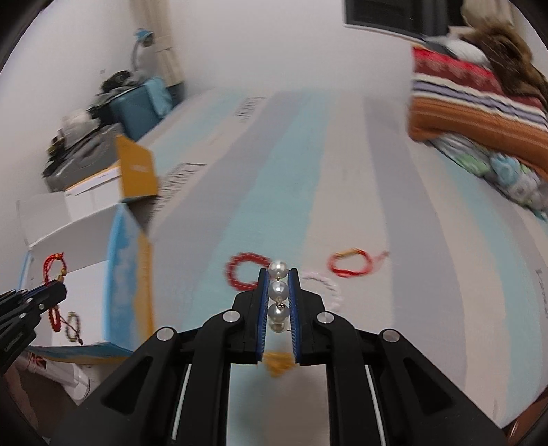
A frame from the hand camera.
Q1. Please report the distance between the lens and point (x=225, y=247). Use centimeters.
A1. 36.6 centimeters

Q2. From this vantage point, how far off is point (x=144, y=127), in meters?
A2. 0.901 meters

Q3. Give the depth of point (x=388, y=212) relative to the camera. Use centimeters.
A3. 40.0 centimeters

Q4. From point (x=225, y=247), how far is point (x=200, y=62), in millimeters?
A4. 1187 millimeters

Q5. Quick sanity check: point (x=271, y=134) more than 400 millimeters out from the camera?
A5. Yes

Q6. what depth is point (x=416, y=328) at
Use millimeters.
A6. 232 millimeters

